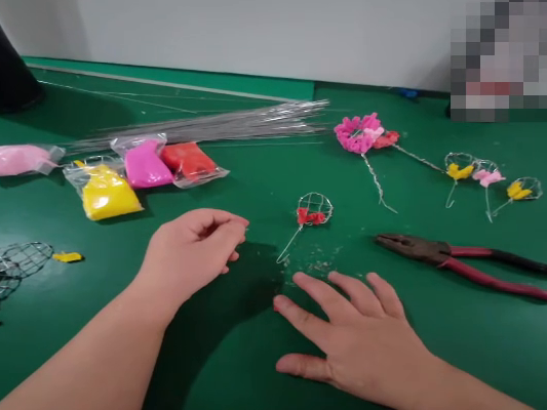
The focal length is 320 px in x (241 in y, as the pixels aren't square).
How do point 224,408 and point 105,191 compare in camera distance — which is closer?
point 224,408

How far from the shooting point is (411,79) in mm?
507

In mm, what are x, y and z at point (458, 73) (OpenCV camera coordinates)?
(252, -231, 510)

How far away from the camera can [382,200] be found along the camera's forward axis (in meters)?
0.384

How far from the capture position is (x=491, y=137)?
0.487 meters

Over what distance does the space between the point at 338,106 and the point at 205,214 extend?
0.317 metres

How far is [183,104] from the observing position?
45.0cm

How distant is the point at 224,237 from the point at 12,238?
0.218 metres

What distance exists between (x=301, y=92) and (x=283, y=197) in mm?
222

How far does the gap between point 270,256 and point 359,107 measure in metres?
0.317

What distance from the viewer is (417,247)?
1.081ft

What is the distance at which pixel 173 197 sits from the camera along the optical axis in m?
0.352

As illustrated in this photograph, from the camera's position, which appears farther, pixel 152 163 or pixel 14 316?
pixel 152 163

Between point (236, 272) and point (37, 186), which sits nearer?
point (236, 272)

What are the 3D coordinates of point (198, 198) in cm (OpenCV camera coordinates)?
(-8.1, -0.7, 35.4)

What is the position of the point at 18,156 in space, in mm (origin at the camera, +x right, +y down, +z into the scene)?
(-255, -62, 336)

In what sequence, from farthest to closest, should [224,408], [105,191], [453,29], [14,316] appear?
[453,29], [105,191], [14,316], [224,408]

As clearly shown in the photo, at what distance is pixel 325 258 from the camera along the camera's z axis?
0.321 metres

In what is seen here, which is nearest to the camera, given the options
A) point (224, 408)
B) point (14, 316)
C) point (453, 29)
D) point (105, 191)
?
point (224, 408)

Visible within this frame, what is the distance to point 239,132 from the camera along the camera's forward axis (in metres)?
0.426

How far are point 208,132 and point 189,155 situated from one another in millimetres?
76

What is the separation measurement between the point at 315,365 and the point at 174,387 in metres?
0.115

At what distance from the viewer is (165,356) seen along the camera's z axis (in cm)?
23.7
